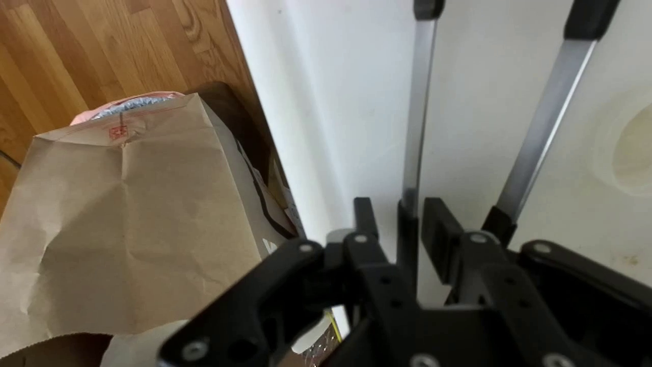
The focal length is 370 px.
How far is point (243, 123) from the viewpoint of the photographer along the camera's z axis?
42.37 inches

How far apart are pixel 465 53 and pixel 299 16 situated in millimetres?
69

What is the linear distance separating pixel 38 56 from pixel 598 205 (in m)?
1.35

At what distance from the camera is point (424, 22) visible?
0.14m

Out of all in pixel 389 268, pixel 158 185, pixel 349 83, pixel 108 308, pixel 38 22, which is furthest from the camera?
pixel 38 22

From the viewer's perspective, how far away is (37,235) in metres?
0.32

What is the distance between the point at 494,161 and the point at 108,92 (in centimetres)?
120.8

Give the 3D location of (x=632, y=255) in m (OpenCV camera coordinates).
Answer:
(0.165, 0.038, 0.203)

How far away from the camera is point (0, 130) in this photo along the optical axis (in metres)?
1.13

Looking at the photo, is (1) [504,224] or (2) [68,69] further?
(2) [68,69]

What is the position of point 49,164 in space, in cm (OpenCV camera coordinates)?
(-32.4, -2.4, 43.5)

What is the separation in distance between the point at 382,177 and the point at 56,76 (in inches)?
49.48

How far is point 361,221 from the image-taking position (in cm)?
14.5

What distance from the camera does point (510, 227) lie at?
0.556 feet

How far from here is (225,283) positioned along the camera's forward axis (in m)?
0.33

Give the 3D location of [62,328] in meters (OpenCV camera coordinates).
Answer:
(-0.181, 0.098, 0.255)

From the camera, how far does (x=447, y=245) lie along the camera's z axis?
5.57 inches

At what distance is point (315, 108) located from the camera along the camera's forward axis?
161mm

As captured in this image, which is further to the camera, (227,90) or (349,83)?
(227,90)

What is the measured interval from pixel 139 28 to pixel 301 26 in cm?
109.8

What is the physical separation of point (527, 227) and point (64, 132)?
1.878ft

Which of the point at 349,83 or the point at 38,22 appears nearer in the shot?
the point at 349,83

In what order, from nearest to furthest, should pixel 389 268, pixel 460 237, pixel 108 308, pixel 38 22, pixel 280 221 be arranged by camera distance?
pixel 389 268 → pixel 460 237 → pixel 108 308 → pixel 280 221 → pixel 38 22
